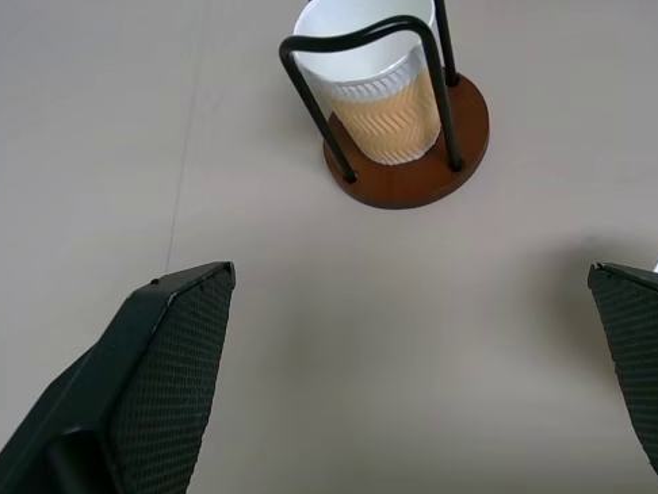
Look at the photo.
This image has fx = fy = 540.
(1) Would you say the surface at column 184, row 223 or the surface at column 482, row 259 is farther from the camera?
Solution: the surface at column 184, row 223
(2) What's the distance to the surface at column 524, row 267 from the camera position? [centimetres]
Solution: 28.0 centimetres
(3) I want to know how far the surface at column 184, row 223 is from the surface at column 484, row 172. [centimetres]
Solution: 19.7 centimetres
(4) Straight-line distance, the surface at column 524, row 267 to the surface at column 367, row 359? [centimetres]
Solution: 9.8 centimetres
